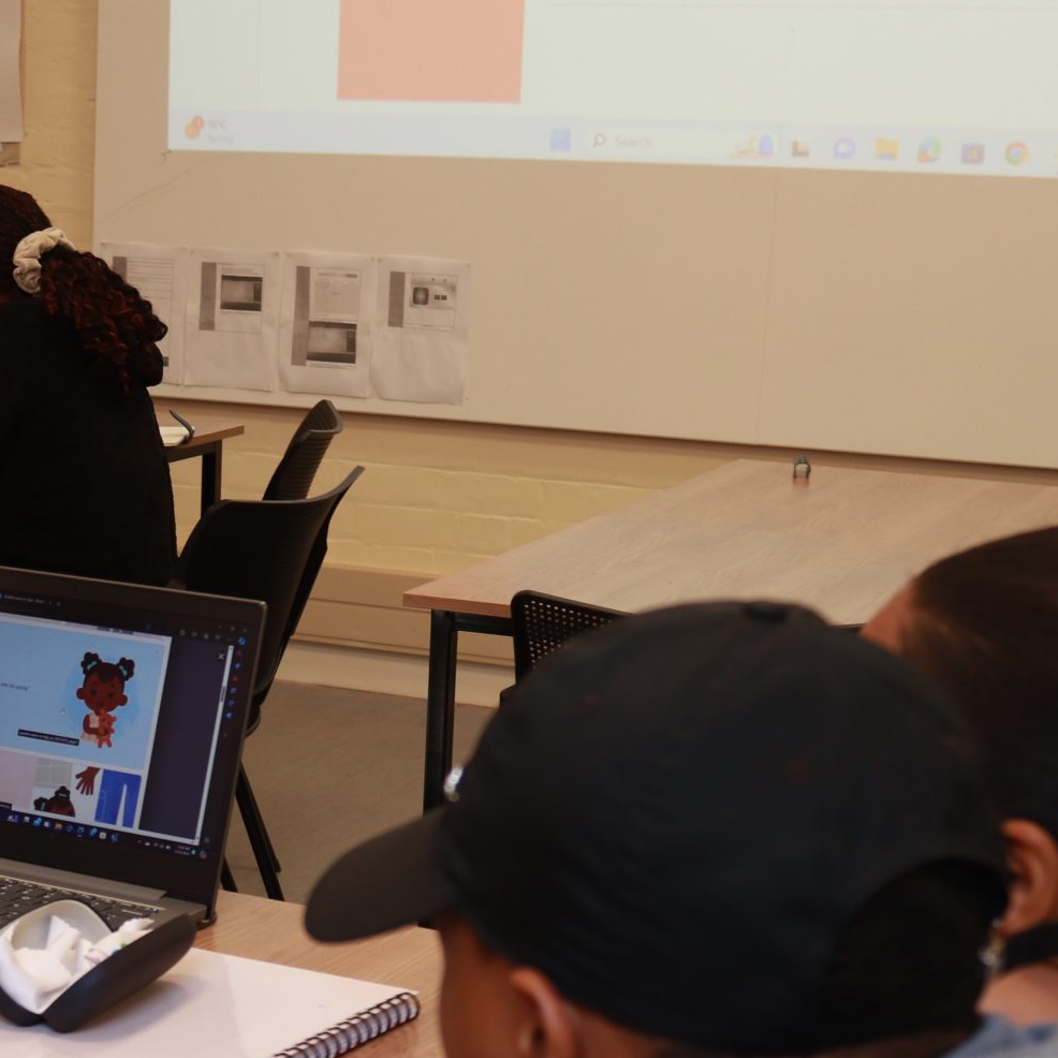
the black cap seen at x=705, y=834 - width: 0.20 metres.
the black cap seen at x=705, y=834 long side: 0.31 metres.
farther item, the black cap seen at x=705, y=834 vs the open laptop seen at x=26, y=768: The open laptop.
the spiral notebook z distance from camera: 2.39 metres.
